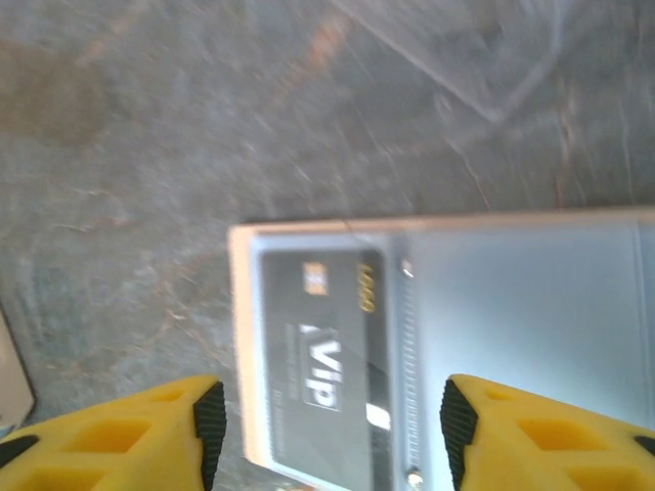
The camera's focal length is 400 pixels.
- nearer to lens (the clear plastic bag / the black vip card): clear plastic bag
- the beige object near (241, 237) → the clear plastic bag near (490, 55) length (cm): 11.4
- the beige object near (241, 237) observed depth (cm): 17.1
